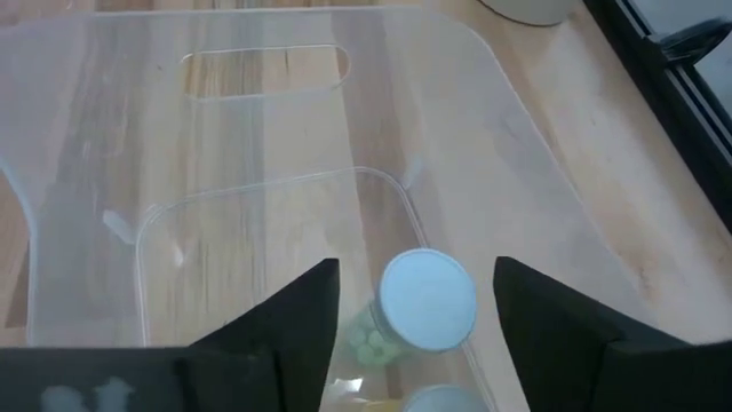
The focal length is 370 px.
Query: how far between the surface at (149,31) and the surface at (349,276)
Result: It's about 17 cm.
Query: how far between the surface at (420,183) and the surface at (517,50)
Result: It's about 15 cm.
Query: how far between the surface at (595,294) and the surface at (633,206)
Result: It's about 7 cm.
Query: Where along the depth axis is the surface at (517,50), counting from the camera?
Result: Estimated at 27 cm.
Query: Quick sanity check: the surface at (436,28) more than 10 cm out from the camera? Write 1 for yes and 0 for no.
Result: 1
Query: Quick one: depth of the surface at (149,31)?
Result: I'd estimate 20 cm.
